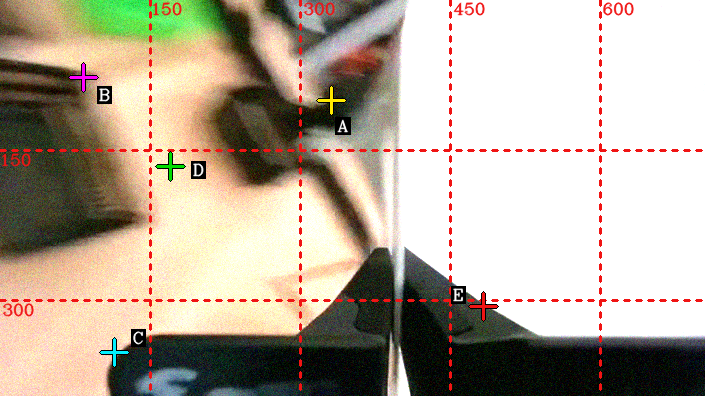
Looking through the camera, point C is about 32 cm away.
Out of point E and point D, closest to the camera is point E.
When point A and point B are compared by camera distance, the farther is point A.
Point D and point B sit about 13 cm from each other.
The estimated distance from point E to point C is 38 cm.
